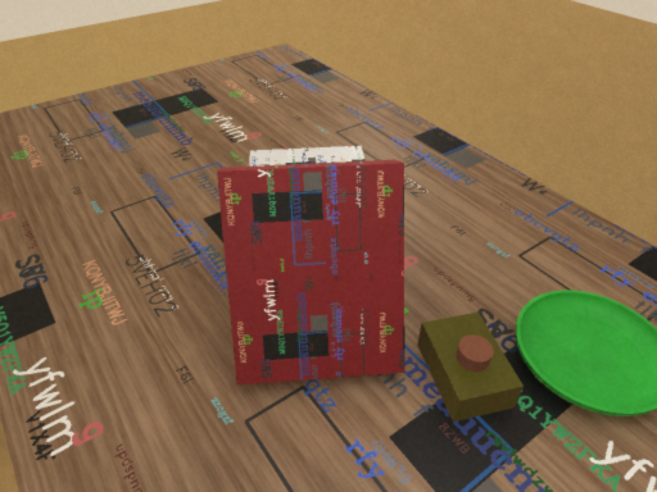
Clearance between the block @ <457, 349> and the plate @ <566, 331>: 0.028 m
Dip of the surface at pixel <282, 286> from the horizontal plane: 63°
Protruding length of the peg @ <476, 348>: 0.015 m
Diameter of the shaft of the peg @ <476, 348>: 0.031 m
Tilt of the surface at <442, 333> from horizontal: 0°
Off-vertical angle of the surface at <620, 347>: 90°
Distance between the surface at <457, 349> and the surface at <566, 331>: 0.148 m
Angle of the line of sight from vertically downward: 49°
